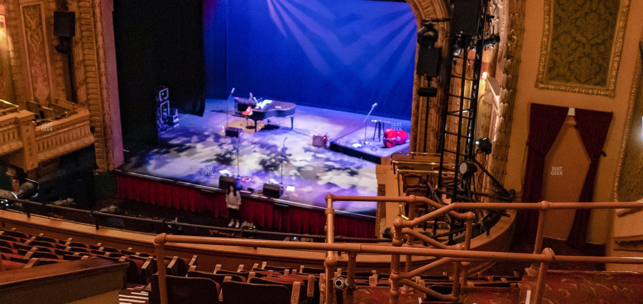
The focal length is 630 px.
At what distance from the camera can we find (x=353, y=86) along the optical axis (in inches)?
644

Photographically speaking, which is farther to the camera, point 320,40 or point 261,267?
point 320,40

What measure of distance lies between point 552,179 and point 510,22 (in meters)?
1.95

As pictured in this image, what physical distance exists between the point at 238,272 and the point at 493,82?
477cm

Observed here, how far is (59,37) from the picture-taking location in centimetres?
1283

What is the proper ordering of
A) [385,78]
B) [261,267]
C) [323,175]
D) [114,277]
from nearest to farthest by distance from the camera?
[114,277], [261,267], [323,175], [385,78]

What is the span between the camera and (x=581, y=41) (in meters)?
7.12

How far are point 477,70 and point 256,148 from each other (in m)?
7.60

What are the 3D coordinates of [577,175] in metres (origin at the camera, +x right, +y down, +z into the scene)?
(3.02, 0.28, 7.58)

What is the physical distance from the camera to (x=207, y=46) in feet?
53.3

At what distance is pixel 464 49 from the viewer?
7782 mm

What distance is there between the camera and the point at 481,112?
9.76 metres

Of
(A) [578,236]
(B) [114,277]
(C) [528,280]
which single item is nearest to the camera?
(B) [114,277]

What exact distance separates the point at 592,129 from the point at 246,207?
659 centimetres

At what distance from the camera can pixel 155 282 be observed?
3652 mm

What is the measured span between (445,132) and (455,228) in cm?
110

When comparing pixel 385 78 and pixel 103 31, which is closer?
pixel 103 31

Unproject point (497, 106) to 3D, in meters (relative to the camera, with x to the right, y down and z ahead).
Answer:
(2.17, -0.57, 7.86)

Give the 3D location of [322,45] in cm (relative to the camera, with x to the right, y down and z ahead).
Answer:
(1, -276, 1633)

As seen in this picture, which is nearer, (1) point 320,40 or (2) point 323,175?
(2) point 323,175

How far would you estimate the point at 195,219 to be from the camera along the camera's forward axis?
12228mm

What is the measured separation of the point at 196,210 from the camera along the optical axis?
40.7ft

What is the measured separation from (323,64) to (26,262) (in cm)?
1255
